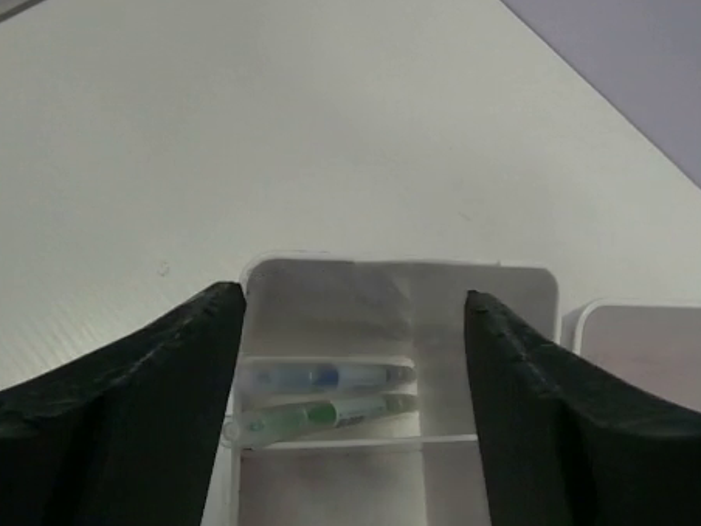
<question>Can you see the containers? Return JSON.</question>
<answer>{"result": true}</answer>
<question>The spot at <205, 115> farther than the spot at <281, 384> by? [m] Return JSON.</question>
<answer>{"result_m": 0.146}</answer>
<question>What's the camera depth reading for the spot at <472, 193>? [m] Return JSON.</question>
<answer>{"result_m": 0.343}</answer>
